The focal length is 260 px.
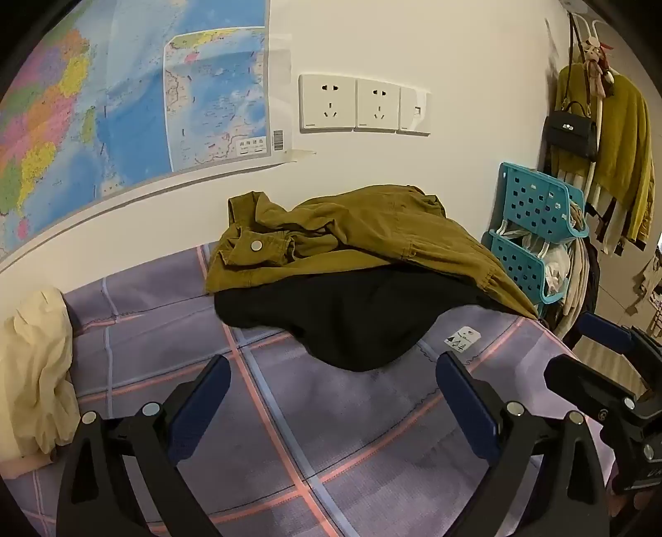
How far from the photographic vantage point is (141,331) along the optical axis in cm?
25.1

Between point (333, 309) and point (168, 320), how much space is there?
0.21 meters

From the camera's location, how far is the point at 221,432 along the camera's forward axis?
17.1 cm

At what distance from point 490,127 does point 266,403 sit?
74.4cm

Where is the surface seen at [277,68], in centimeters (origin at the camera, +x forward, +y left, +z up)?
(24.7, 7.1, 28.4)

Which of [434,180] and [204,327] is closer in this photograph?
[204,327]

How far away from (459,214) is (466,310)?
40.1cm

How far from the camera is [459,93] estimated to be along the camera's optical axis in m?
0.38

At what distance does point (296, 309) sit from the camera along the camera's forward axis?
0.26 metres

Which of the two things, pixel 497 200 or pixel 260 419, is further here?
pixel 497 200

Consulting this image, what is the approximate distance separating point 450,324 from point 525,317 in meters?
0.13

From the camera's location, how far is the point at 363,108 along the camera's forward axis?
332mm

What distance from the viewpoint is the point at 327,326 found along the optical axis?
0.824 feet

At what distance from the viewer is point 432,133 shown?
1.356 feet

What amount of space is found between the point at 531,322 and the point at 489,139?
0.51m

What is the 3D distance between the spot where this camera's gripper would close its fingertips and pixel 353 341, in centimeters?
11.4

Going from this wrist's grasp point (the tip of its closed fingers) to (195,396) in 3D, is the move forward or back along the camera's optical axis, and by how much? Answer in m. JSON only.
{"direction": "back", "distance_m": 0.059}

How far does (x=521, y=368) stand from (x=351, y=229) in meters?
0.27

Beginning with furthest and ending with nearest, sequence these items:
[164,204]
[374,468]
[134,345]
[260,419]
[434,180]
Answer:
[434,180] > [164,204] > [134,345] > [260,419] > [374,468]

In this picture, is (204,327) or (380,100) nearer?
(204,327)

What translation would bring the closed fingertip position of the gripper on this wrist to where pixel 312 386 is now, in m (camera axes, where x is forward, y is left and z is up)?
(0.086, 0.016, -0.065)

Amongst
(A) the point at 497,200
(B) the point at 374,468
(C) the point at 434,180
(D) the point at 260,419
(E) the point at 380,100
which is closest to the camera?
(B) the point at 374,468

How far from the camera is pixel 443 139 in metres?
0.43

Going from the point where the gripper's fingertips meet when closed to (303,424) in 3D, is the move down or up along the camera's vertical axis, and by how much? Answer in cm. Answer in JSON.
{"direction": "down", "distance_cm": 8.8}

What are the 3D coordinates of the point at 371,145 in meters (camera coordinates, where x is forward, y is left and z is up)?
(0.381, -0.070, 0.225)

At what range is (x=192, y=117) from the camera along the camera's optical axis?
23.6cm

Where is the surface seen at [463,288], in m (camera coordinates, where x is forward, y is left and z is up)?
(0.276, -0.162, -0.013)
